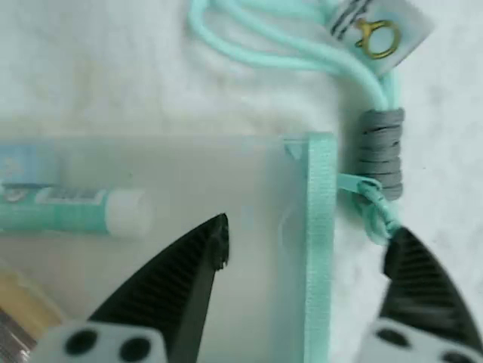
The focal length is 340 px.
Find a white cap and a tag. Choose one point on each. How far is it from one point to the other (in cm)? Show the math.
White cap: pixel (128, 207), depth ~ 16.6 cm
Tag: pixel (381, 30), depth ~ 16.1 cm
Gap across the image ~ 14.7 cm
Depth gap = 16.6 - 16.1 = 0.5 cm
Total distance = sqrt(gap across the image**2 + depth gap**2) = sqrt(14.7**2 + 0.5**2) = 14.7 cm
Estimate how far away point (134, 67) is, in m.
0.18
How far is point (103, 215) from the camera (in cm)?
16.6
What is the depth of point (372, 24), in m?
0.16
